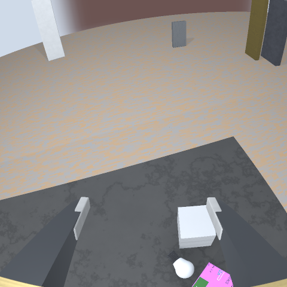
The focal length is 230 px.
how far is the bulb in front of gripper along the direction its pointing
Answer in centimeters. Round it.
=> 13 cm
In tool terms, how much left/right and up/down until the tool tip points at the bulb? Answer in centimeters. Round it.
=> right 5 cm, down 20 cm
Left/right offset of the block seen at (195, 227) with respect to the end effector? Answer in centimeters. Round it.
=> right 7 cm
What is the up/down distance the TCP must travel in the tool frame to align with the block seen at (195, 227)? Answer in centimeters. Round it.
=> down 15 cm
